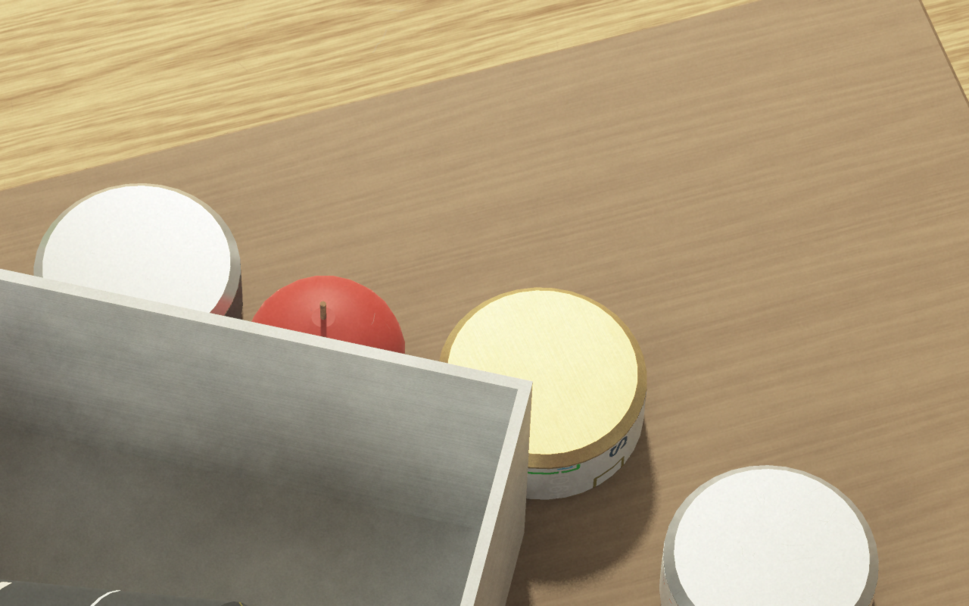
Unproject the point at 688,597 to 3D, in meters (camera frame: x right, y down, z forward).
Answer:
(0.080, 0.115, 1.492)

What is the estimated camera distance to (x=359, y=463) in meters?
1.520

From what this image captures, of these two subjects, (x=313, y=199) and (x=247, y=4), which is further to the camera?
(x=247, y=4)

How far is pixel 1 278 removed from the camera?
1.464 meters

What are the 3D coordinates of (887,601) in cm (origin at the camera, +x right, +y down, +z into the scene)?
(16.2, 11.9, 153.3)

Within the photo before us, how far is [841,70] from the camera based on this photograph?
1.670 metres

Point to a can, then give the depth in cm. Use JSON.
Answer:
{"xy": [568, 379], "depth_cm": 154.4}

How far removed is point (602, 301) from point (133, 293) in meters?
0.198

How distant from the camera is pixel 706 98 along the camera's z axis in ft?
5.447

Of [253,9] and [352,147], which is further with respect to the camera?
[253,9]

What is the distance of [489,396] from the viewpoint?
1.452 meters

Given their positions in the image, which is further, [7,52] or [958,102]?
[7,52]

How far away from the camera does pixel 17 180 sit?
8.186 feet

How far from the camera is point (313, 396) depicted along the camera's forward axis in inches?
58.39

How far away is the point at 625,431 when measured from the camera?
5.037ft

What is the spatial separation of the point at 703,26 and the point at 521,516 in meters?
0.274

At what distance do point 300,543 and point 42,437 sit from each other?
0.117 meters

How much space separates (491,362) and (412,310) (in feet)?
0.217
